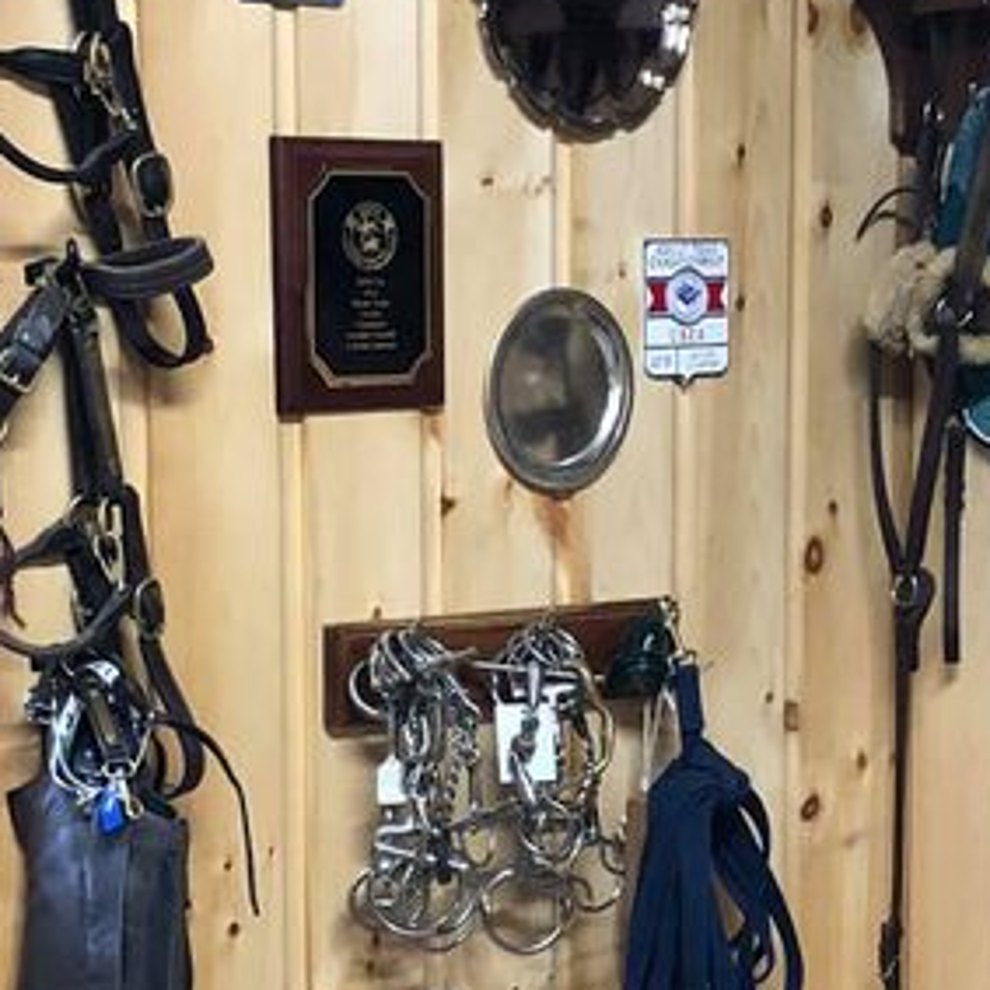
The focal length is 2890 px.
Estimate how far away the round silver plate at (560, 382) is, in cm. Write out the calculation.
Endpoints: (560, 287), (560, 504)
True size ≈ 21.3 cm
Size in pixels = 504 − 287 = 217 px
Distance = focal length × true size / size in pixels = 2890 × 21.3 / 217 = 283.7 cm
